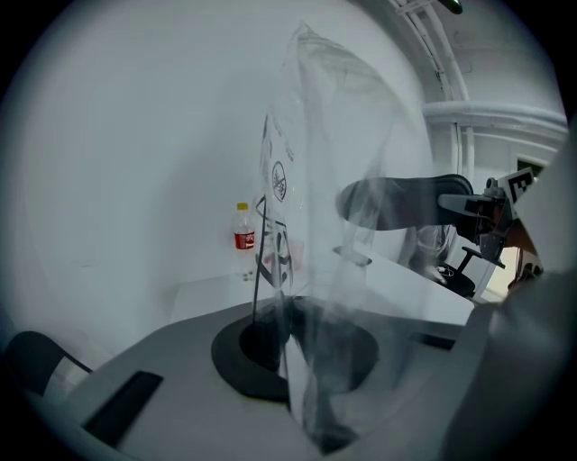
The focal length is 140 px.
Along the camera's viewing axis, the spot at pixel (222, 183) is 0.327 m out.
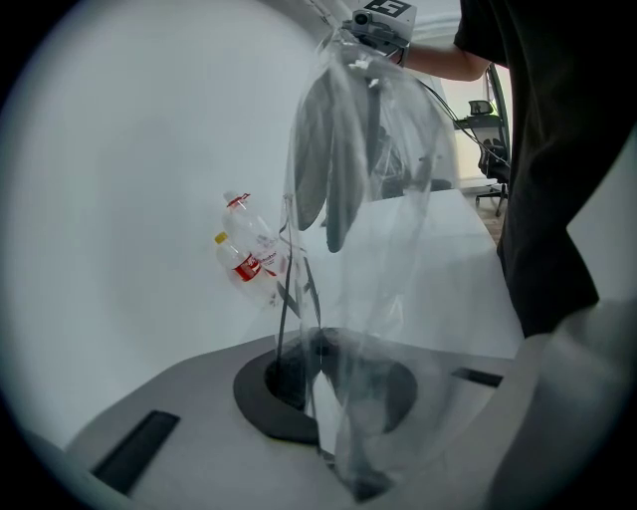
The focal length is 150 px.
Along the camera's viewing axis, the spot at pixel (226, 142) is 0.314 m out.
